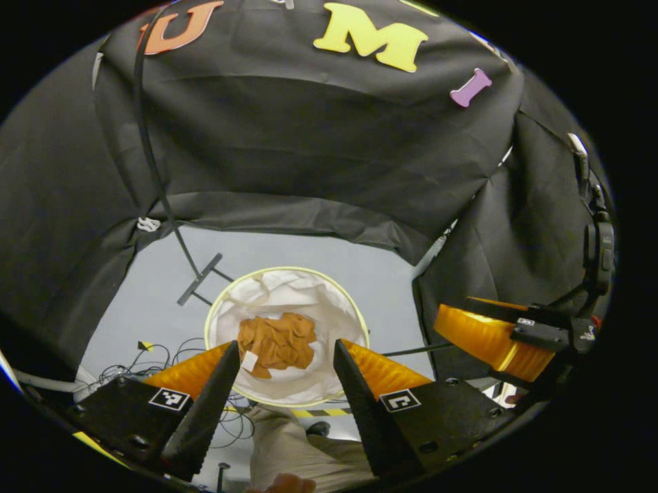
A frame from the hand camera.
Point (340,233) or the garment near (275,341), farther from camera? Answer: Point (340,233)
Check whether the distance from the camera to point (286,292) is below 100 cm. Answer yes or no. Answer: Yes
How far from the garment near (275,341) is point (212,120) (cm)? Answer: ~88.8 cm
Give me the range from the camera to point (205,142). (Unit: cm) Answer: ~63.2 cm
